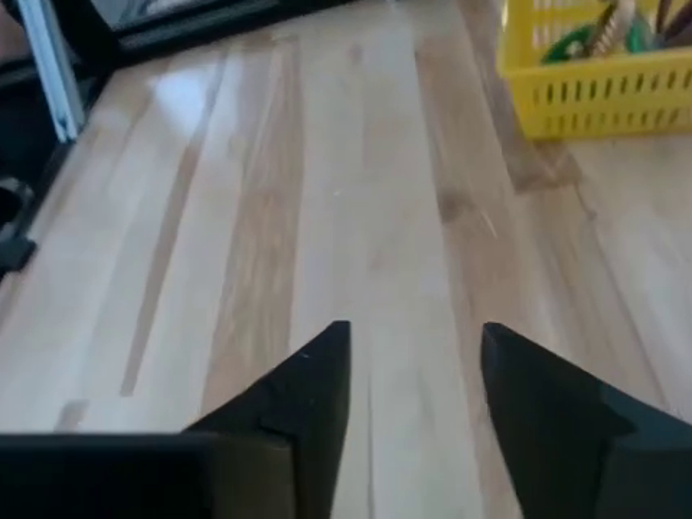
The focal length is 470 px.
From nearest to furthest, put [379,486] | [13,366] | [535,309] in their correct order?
1. [379,486]
2. [535,309]
3. [13,366]

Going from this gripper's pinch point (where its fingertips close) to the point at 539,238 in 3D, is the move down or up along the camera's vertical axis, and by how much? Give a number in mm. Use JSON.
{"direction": "up", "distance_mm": 30}

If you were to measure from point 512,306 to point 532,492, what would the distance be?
0.504 ft

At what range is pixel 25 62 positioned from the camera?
0.552 metres

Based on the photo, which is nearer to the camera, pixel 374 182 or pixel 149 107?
pixel 374 182

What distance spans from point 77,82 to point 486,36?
406 mm

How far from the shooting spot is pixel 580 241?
23.0cm

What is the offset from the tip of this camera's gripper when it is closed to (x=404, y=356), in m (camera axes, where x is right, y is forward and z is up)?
(0.012, 0.116, -0.028)

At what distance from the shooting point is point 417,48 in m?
0.376

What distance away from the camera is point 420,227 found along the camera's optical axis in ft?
0.877

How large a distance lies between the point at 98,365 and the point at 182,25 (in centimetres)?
38.2

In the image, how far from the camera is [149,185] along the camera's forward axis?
373mm

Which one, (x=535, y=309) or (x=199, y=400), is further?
(x=199, y=400)

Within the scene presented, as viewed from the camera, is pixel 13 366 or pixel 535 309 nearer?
pixel 535 309

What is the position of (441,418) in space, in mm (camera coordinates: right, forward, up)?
(42, 202, -70)

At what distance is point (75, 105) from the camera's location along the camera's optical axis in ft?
1.520

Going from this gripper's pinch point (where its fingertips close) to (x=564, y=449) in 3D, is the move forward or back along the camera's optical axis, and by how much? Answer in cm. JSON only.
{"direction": "back", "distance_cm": 4.2}

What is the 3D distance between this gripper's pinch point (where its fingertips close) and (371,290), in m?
0.144

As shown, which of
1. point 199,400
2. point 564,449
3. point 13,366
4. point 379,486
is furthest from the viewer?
point 13,366

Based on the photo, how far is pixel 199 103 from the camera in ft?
1.398

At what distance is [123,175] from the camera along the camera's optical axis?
392 mm

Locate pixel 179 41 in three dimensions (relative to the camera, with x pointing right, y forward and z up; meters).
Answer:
(-0.173, 0.497, 0.228)

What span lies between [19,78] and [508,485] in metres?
0.629

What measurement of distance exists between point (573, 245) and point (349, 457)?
150 mm

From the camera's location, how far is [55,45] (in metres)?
0.454

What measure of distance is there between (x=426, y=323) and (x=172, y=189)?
0.231m

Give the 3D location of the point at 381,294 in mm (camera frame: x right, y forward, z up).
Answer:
(19, 248, -19)
